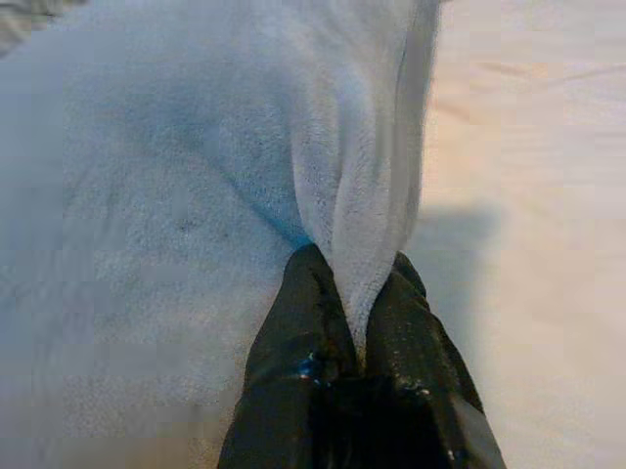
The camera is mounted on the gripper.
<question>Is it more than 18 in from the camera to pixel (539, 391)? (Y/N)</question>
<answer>N.</answer>
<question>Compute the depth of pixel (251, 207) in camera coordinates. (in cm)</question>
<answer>Around 10 cm.</answer>
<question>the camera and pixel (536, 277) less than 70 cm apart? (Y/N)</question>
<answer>Y.</answer>
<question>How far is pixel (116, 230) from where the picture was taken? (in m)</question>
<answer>Approximately 0.10 m.</answer>
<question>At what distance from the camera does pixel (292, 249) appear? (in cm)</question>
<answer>Its depth is about 9 cm.</answer>
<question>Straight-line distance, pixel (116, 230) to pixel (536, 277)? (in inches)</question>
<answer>The distance is about 12 in.</answer>
